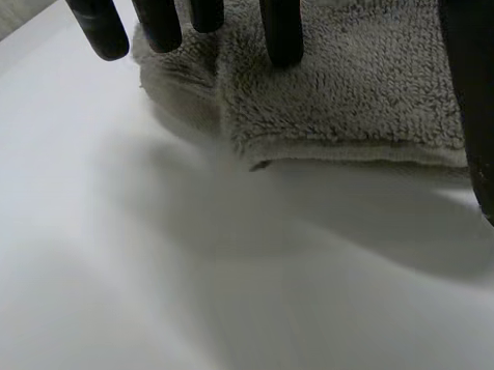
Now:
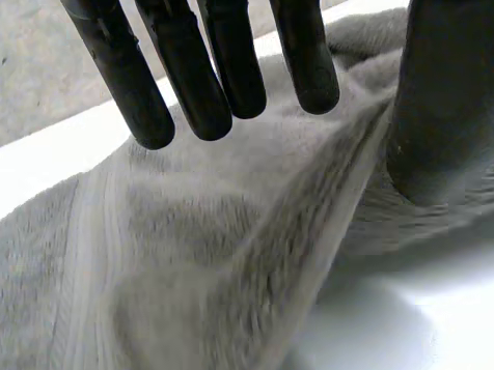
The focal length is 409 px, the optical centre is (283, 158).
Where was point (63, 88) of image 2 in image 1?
out of view
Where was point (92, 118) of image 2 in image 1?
out of view
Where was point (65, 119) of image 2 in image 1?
out of view
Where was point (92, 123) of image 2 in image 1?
out of view
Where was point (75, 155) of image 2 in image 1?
out of view
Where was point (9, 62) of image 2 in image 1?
out of view
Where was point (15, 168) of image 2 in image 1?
out of view
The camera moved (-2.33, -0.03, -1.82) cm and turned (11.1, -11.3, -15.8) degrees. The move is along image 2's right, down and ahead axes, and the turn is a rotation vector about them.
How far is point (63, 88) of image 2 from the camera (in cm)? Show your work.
Match in image 1: out of view, so can't triangulate
Estimated depth: about 56.9 cm
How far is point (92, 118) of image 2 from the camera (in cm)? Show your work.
Match in image 1: out of view, so can't triangulate
Estimated depth: about 55.2 cm
